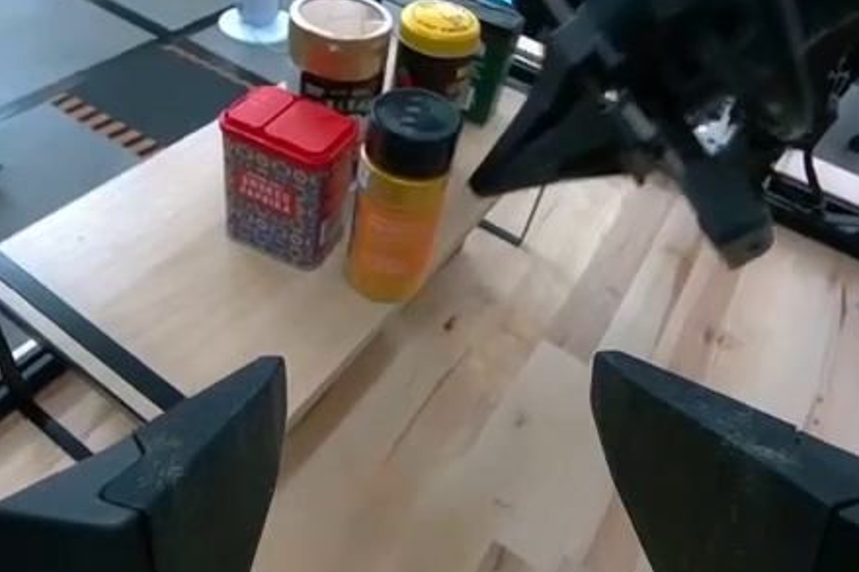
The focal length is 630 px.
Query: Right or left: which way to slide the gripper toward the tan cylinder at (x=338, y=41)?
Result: Left
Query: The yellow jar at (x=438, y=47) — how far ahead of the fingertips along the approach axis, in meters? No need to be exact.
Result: 0.29 meters
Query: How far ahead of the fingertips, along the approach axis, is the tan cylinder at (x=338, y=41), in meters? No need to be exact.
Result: 0.26 meters
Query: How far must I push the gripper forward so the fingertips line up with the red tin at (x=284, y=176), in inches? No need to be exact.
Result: 9 inches
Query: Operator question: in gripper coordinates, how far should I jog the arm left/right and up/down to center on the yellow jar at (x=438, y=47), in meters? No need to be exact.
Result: Right: 0.03 meters, up: 0.05 meters
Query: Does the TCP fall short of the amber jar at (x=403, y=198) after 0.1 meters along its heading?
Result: Yep
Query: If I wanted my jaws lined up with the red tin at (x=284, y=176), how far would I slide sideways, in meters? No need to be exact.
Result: Left: 0.06 meters
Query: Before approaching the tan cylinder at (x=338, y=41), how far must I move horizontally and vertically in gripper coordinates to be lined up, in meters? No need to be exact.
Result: Left: 0.03 meters, up: 0.06 meters
